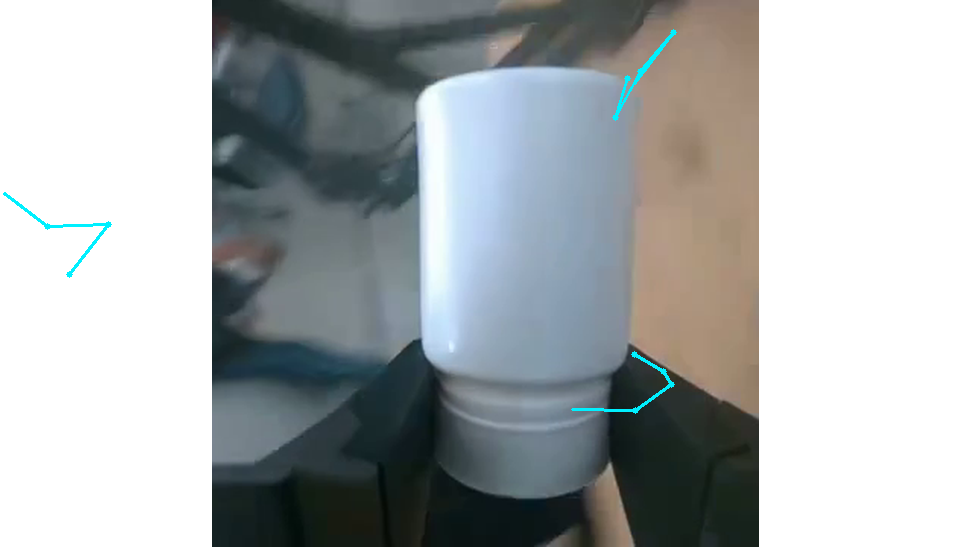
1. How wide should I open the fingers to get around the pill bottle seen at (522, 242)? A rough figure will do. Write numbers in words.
Four centimetres
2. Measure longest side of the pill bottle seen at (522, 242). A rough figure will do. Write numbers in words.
Seven centimetres
